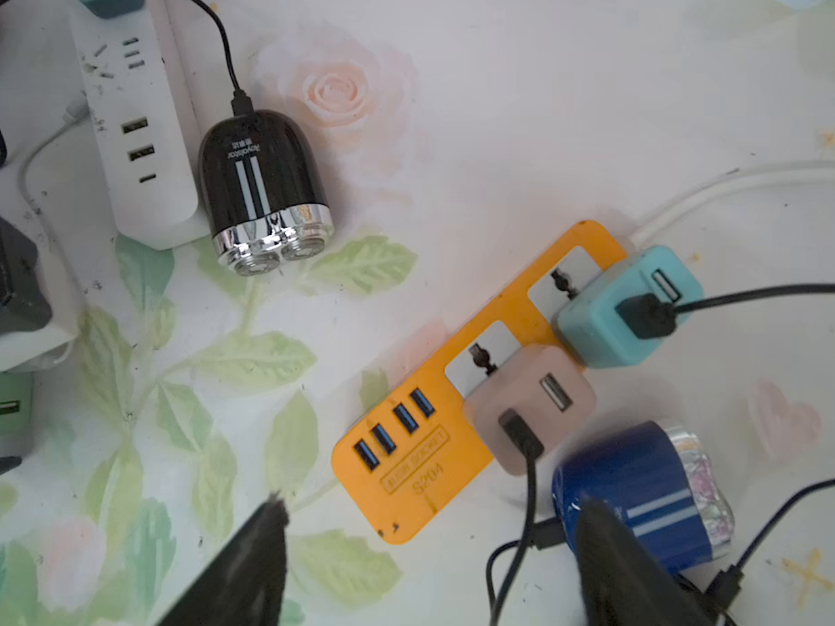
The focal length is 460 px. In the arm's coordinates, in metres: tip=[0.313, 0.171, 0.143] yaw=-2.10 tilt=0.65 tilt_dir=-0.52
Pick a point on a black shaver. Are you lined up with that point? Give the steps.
Black shaver: at (261, 187)
Going straight down, the gripper lands at: (434, 432)
Gap right in the image ≈ -0.082 m
Gap up in the image ≈ 0.102 m
Image right, in the arm's axes = (cos(yaw), sin(yaw)) = (cos(-2.10), sin(-2.10)) = (-0.505, -0.863)
Image up, in the arm's axes = (-sin(yaw), cos(yaw)) = (0.863, -0.505)
Move = gap right · image right + gap up · image up = -0.082 · (-0.505, -0.863) + 0.102 · (0.863, -0.505) = (0.129, 0.019) m
Goal = tip + move = (0.313, 0.171) + (0.129, 0.019) = (0.442, 0.190) m
Distance to move = √(0.129² + 0.019²) = 0.130 m
Lined up (within 0.02 m)? 0.130 ≥ 0.02, so no
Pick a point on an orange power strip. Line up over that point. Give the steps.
Orange power strip: at (405, 461)
Going straight down, the gripper lands at: (434, 432)
Gap right in the image ≈ -0.013 m
Gap up in the image ≈ -0.011 m
Image right, in the arm's axes = (cos(yaw), sin(yaw)) = (cos(-2.10), sin(-2.10)) = (-0.505, -0.863)
Image up, in the arm's axes = (-sin(yaw), cos(yaw)) = (0.863, -0.505)
Move = gap right · image right + gap up · image up = -0.013 · (-0.505, -0.863) + (-0.011) · (0.863, -0.505) = (-0.003, 0.017) m
Goal = tip + move = (0.313, 0.171) + (-0.003, 0.017) = (0.310, 0.188) m
Distance to move = √((-0.003)² + 0.017²) = 0.017 m
Lined up already (within 0.02 m)? 0.017 < 0.02, so yes
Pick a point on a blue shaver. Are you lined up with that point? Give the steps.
Blue shaver: at (638, 489)
Going straight down, the gripper lands at: (434, 432)
Gap right in the image ≈ 0.087 m
Gap up in the image ≈ -0.021 m
Image right, in the arm's axes = (cos(yaw), sin(yaw)) = (cos(-2.10), sin(-2.10)) = (-0.505, -0.863)
Image up, in the arm's axes = (-sin(yaw), cos(yaw)) = (0.863, -0.505)
Move = gap right · image right + gap up · image up = 0.087 · (-0.505, -0.863) + (-0.021) · (0.863, -0.505) = (-0.062, -0.064) m
Goal = tip + move = (0.313, 0.171) + (-0.062, -0.064) = (0.251, 0.107) m
Distance to move = √((-0.062)² + (-0.064)²) = 0.089 m
Lined up (within 0.02 m)? 0.089 ≥ 0.02, so no
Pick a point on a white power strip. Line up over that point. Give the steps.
White power strip: at (138, 115)
Going straight down, the gripper lands at: (434, 432)
Gap right in the image ≈ -0.148 m
Gap up in the image ≈ 0.138 m
Image right, in the arm's axes = (cos(yaw), sin(yaw)) = (cos(-2.10), sin(-2.10)) = (-0.505, -0.863)
Image up, in the arm's axes = (-sin(yaw), cos(yaw)) = (0.863, -0.505)
Move = gap right · image right + gap up · image up = -0.148 · (-0.505, -0.863) + 0.138 · (0.863, -0.505) = (0.194, 0.058) m
Goal = tip + move = (0.313, 0.171) + (0.194, 0.058) = (0.507, 0.229) m
Distance to move = √(0.194² + 0.058²) = 0.202 m
Lined up already (within 0.02 m)? 0.202 ≥ 0.02, so no
